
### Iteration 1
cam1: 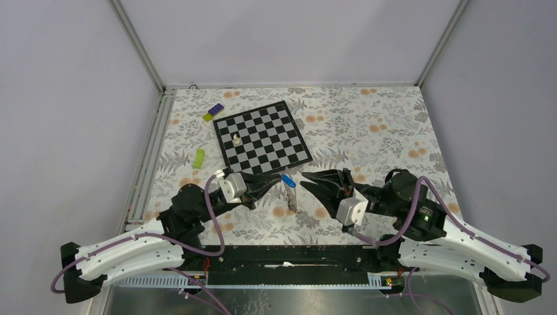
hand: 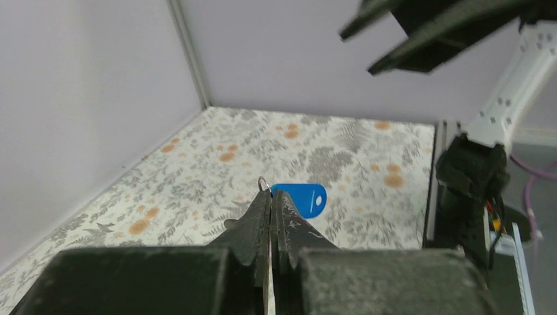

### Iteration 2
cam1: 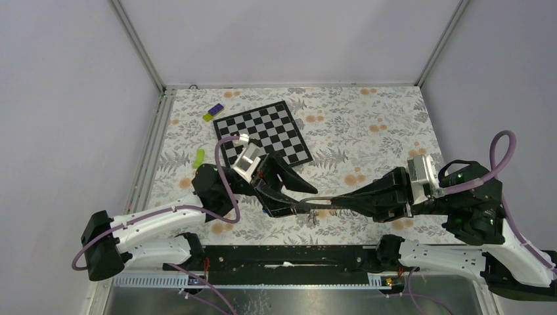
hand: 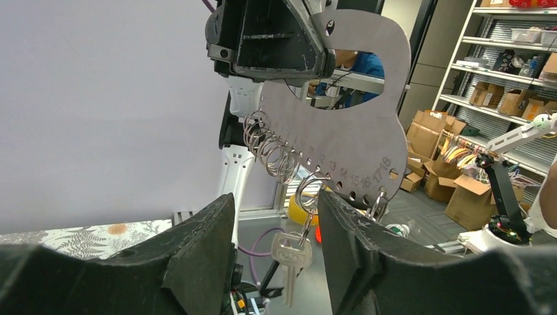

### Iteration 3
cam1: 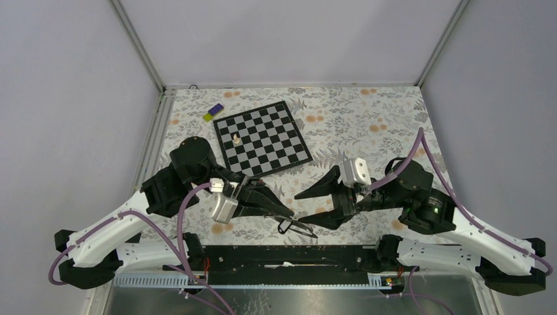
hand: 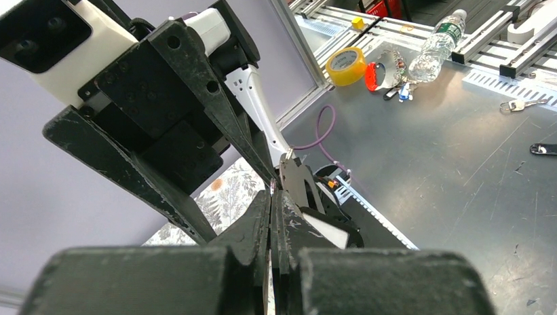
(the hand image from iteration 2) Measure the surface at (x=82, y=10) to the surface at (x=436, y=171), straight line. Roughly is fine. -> Roughly 334 cm.
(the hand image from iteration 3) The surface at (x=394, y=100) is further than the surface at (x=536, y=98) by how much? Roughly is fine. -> Roughly 17 cm.
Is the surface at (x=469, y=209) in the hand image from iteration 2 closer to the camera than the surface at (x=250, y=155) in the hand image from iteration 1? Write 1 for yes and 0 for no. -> 0
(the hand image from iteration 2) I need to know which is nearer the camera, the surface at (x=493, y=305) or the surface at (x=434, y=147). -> The surface at (x=493, y=305).
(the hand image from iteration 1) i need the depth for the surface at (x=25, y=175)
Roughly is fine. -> Roughly 59 cm.
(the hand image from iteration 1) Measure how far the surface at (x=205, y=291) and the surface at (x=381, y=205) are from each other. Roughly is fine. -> Roughly 56 cm.
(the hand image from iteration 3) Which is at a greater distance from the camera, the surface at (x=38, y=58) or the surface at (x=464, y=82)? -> The surface at (x=464, y=82).
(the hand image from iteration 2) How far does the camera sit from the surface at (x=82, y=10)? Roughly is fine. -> Roughly 54 cm.
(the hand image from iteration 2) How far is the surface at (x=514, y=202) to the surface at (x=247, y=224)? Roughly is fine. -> Roughly 74 cm.
